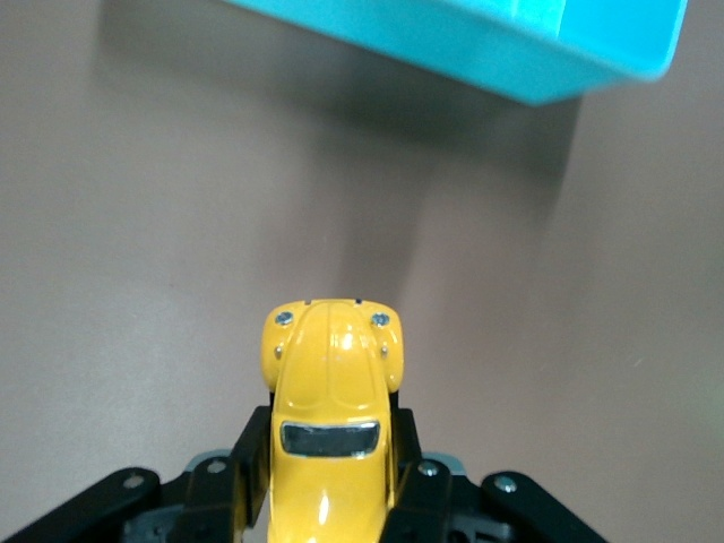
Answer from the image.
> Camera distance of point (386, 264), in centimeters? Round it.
32 centimeters from the camera.
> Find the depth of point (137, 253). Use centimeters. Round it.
28 centimeters from the camera.
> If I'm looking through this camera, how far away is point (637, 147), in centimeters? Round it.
Somewhere near 36 centimeters.
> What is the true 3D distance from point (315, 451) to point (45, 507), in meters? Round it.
Around 0.26 meters, point to point.
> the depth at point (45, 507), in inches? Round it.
I'd estimate 11 inches.
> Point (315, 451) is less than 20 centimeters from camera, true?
yes
